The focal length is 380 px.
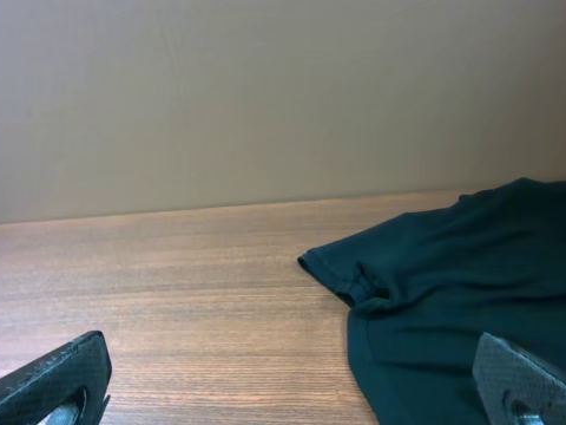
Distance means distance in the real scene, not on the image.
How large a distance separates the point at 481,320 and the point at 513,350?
0.978ft

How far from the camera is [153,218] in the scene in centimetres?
64.8

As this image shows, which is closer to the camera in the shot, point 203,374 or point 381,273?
point 203,374

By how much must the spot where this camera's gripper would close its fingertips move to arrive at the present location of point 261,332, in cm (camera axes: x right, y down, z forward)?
(-2.5, 8.1, 27.5)

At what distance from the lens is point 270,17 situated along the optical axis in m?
0.513

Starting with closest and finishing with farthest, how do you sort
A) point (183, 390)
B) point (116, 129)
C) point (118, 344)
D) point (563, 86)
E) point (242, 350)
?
point (183, 390), point (242, 350), point (118, 344), point (563, 86), point (116, 129)

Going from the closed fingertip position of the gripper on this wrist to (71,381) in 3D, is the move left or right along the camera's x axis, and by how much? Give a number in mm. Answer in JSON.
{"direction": "left", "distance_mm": 47}

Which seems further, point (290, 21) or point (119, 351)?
point (290, 21)

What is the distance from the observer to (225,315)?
1.311 ft

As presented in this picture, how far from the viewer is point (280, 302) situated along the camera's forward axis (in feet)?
1.334

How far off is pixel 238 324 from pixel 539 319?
279 millimetres

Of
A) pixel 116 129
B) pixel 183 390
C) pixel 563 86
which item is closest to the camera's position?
pixel 183 390

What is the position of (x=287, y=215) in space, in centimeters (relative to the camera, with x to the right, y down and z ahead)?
(0.7, 0.5, 59.3)

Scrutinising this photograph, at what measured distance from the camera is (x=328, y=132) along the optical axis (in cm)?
57.9

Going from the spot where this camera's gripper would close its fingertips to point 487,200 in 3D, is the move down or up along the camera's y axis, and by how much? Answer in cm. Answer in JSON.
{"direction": "up", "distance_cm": 5.1}

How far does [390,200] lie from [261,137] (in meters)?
0.224

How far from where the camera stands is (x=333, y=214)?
0.571 m

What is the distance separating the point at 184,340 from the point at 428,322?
0.232 m

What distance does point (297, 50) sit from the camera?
528 millimetres

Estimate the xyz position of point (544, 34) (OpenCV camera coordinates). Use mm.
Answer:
(344, -234, 482)

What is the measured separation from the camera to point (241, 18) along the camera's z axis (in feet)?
1.702

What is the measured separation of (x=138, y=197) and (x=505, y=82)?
601mm

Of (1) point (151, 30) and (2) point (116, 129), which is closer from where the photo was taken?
(1) point (151, 30)

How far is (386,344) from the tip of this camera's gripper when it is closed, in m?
0.261

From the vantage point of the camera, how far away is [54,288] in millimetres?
496

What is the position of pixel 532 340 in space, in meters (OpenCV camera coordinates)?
(0.210, 0.108, 0.310)

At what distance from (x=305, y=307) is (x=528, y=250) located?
0.257 m
